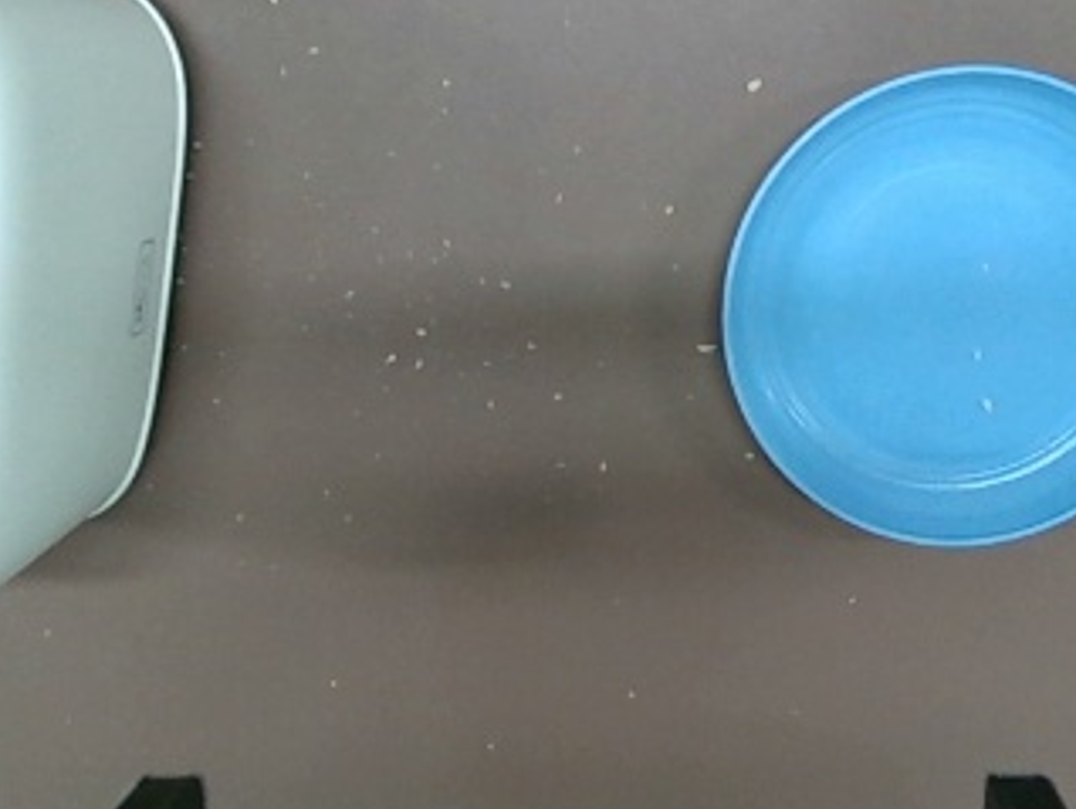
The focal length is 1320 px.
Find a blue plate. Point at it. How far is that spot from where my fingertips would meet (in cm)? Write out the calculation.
Where the fingertips would meet: pixel (601, 801), depth: about 16.4 cm
Blue plate: pixel (969, 258), depth: about 54.6 cm
Ahead = object depth - fingertip depth = 54.6 - 16.4 = 38.2 cm
Right of the fingertips: about 12.9 cm
Down from the fingertips: about -8.2 cm
Total distance = sqrt(ahead^2 + right^2 + down^2) = sqrt(38.2^2 + 12.9^2 + (-8.2)^2) = 41.1 cm
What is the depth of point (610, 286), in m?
0.551
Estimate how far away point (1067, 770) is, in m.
0.597
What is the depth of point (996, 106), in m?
0.527
